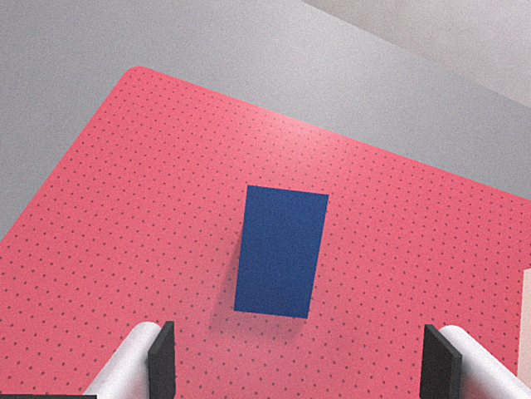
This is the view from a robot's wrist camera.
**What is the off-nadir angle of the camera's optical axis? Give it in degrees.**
About 25°

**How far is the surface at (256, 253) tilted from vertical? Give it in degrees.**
About 51°

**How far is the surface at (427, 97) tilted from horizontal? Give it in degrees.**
About 0°

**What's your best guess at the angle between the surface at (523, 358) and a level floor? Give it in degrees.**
About 90°

